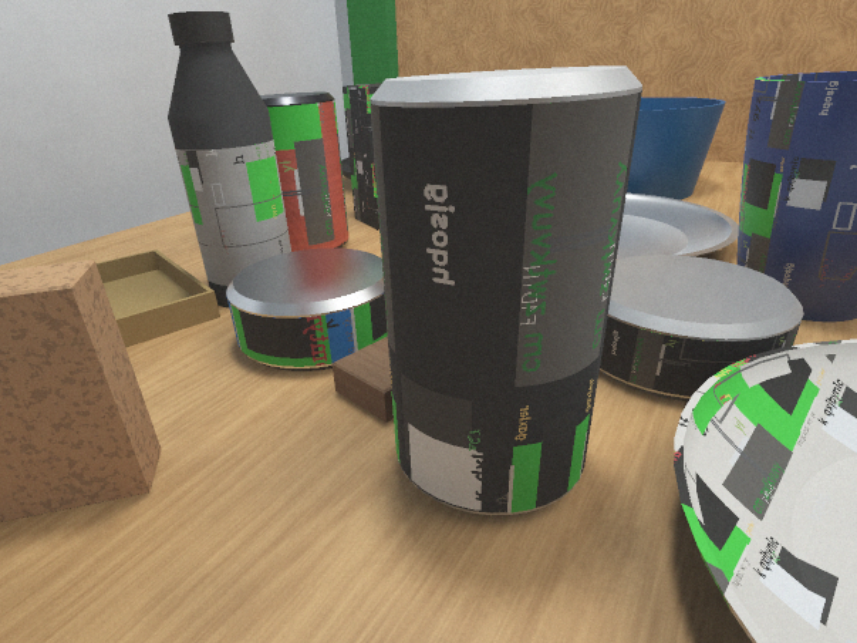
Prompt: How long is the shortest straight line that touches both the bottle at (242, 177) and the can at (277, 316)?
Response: 13 mm.

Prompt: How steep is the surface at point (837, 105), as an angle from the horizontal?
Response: 86 degrees.

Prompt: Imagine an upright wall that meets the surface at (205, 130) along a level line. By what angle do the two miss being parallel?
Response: 0 degrees.

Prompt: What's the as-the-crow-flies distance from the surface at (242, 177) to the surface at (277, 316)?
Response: 99 mm.

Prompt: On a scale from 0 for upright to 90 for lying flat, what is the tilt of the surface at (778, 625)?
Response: 57 degrees.

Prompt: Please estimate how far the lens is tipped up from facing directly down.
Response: 64 degrees.

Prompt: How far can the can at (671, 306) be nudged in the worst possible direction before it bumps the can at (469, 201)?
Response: 37 mm.

